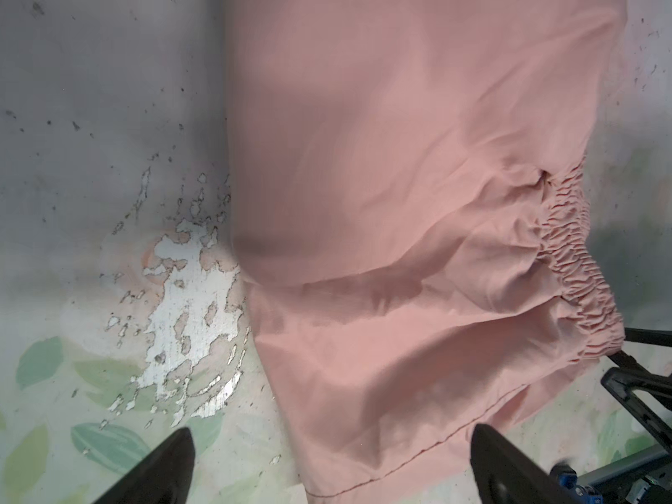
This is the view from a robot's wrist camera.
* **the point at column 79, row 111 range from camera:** 133 millimeters
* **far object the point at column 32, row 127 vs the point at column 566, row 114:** The point at column 566, row 114
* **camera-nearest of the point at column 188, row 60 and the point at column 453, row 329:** The point at column 188, row 60
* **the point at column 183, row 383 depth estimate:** 161 millimeters
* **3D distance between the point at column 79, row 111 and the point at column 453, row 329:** 226 millimeters
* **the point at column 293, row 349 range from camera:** 158 millimeters
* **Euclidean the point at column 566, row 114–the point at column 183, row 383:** 259 millimeters
